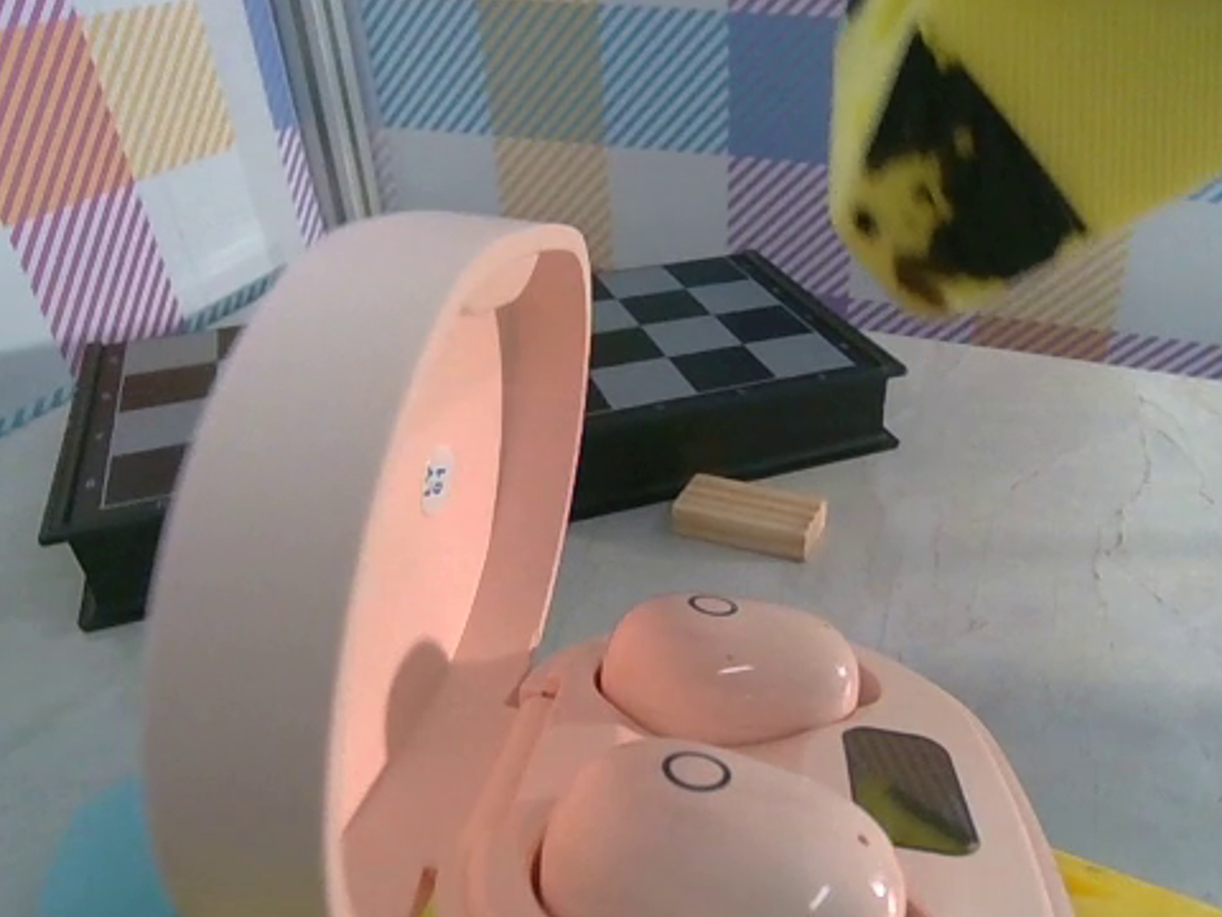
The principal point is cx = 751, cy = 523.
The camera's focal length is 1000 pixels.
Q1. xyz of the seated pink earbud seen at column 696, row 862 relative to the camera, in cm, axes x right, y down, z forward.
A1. (-0.3, 1.8, 5.3)

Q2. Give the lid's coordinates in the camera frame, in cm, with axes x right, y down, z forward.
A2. (-1.7, 0.1, 4.3)

